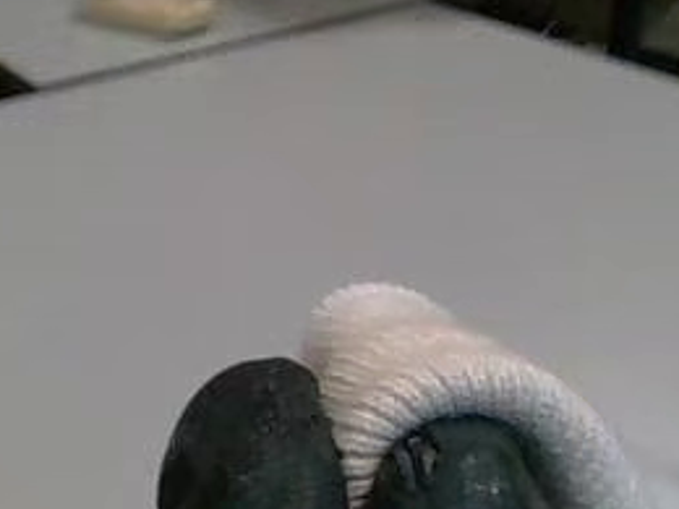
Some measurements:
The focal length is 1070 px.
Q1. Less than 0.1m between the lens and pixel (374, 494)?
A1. yes

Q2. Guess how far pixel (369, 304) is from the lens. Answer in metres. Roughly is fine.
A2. around 0.10m

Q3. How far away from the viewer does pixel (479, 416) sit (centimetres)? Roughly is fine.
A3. around 8cm

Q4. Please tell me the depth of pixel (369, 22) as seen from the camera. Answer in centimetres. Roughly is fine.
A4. around 81cm

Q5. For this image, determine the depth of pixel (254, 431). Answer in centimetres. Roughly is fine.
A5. around 8cm

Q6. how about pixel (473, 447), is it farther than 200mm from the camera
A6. no

